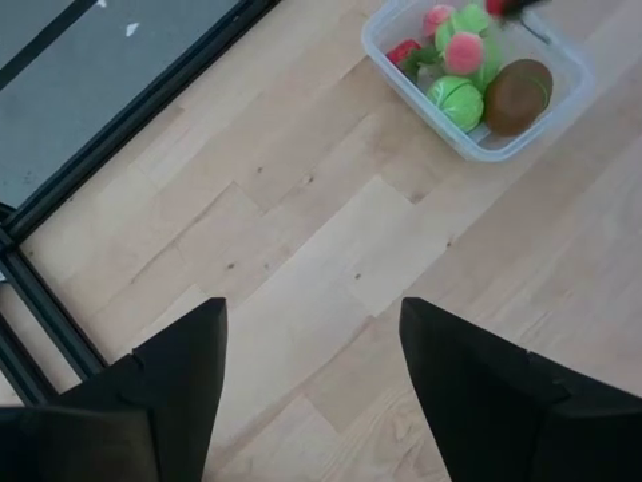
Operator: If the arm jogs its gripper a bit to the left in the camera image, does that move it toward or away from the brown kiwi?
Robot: Away from
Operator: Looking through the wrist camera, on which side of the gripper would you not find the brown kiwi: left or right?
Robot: Left
